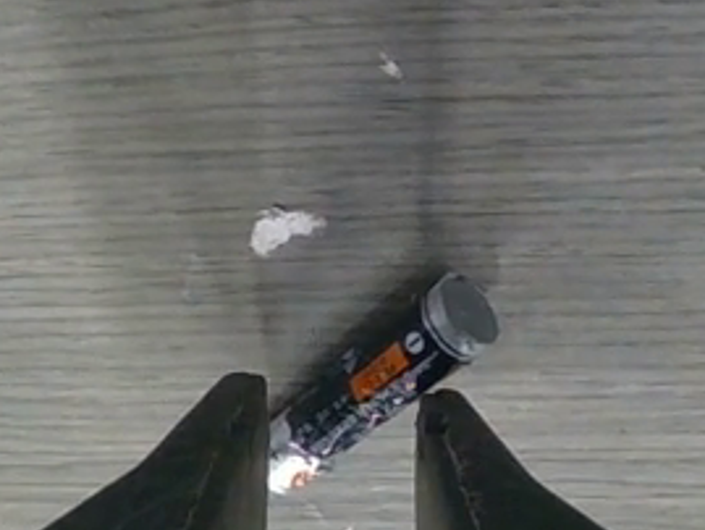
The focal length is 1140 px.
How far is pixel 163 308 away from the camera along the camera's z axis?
0.152 meters

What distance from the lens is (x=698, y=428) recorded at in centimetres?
16.0

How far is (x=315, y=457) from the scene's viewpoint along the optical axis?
156 mm

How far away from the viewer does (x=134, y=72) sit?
0.129 m

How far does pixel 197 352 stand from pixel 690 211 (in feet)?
0.224

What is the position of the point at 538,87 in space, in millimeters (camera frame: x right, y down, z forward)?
(21, -20, 126)

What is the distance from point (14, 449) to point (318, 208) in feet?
0.228

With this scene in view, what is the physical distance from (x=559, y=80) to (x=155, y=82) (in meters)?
0.045

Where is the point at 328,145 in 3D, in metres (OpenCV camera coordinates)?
(-0.003, -0.014, 0.133)

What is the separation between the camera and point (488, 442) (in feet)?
0.375

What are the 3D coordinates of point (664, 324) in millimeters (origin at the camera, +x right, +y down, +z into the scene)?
(41, 8, 147)

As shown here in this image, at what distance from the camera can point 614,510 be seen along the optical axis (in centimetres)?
17.4

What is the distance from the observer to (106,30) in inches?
4.94

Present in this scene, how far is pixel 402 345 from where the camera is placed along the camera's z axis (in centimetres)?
14.5

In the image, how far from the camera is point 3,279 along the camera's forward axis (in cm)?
15.1

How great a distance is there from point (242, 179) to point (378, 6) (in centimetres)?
2.9

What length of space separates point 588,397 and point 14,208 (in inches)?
3.19
